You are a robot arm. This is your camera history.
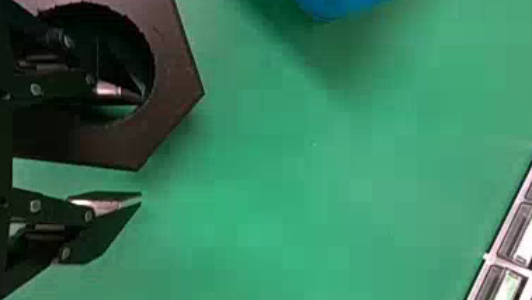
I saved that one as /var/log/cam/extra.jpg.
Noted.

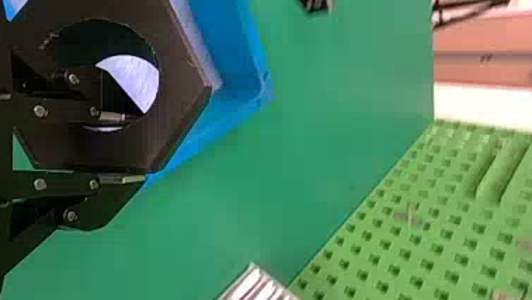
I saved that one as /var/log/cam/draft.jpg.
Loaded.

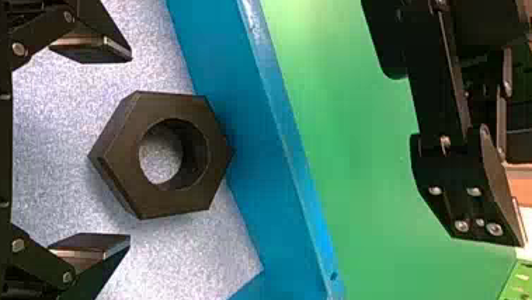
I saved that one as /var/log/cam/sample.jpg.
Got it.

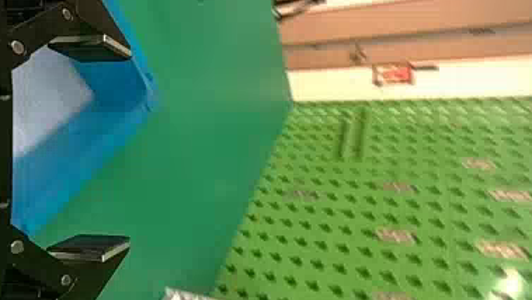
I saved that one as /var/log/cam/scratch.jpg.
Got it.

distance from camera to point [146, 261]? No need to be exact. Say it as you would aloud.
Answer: fifty-one centimetres
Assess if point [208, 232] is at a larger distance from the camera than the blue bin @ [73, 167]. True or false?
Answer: true
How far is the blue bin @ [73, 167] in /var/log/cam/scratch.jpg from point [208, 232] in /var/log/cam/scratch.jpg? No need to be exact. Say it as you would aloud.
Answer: forty-two centimetres
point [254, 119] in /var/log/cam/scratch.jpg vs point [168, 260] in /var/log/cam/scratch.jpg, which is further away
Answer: point [254, 119] in /var/log/cam/scratch.jpg
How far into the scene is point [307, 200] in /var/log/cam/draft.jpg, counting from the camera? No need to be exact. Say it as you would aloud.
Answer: sixty-nine centimetres
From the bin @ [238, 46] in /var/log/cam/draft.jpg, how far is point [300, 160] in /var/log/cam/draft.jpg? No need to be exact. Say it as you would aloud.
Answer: thirty-two centimetres
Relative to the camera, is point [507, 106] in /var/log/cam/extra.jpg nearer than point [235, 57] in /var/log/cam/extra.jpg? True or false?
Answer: false
